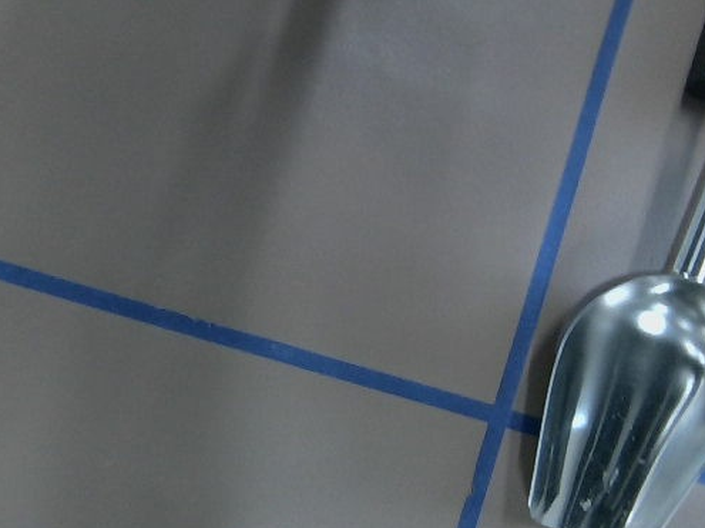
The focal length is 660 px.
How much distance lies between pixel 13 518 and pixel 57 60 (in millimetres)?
234

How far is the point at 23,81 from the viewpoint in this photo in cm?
33.3

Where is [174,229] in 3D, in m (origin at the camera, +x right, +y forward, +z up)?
(-0.092, 0.338, 0.018)

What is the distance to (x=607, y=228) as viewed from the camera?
0.36 metres

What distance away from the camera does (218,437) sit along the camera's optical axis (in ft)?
1.10

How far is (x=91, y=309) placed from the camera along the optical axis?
13.09 inches

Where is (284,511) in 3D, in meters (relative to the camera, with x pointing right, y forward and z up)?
(-0.035, 0.339, -0.128)

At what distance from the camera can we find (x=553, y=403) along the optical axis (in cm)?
33.4

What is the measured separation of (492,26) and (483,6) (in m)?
0.01

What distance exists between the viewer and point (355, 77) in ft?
1.15

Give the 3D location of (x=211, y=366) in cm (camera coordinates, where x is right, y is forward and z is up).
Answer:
(-7.3, 33.8, -5.3)

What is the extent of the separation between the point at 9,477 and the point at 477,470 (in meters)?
0.24

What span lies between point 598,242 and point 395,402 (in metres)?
0.14

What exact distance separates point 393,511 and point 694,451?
0.15 metres

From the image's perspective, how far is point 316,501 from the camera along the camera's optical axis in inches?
13.42

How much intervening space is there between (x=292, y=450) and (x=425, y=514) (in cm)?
7.8

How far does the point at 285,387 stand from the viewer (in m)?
0.34

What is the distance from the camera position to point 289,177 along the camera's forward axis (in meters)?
0.34
